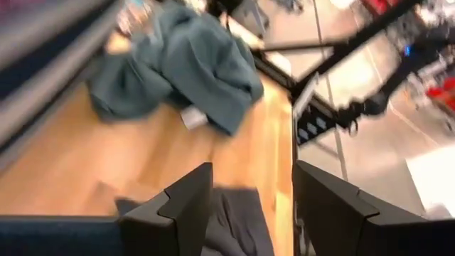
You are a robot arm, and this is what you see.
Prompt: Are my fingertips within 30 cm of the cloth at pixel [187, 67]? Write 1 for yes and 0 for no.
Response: 0

